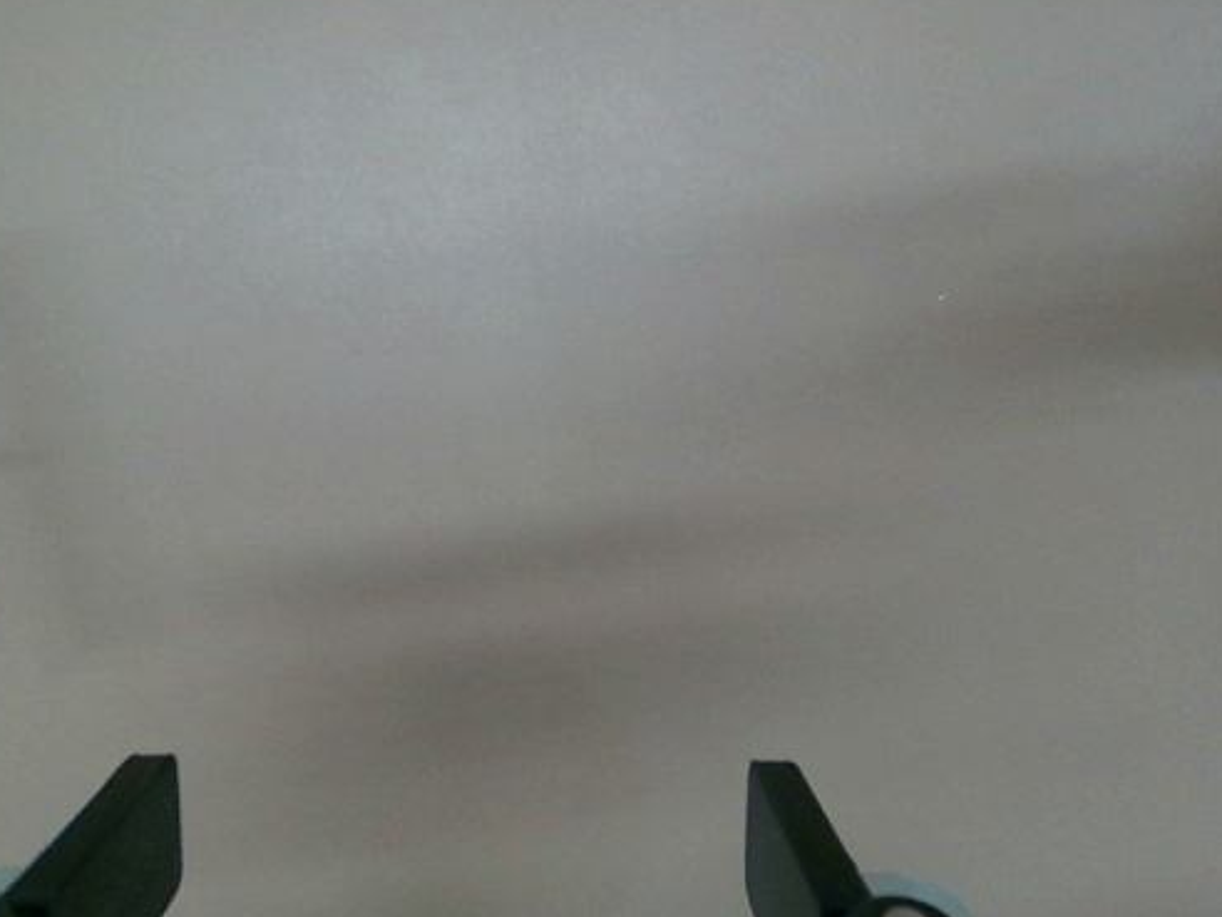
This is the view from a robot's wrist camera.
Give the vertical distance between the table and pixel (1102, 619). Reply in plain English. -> Pixel (1102, 619) is 0.0 cm above the table.
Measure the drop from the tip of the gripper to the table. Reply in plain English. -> The tool tip's height over the table is 39.7 cm.
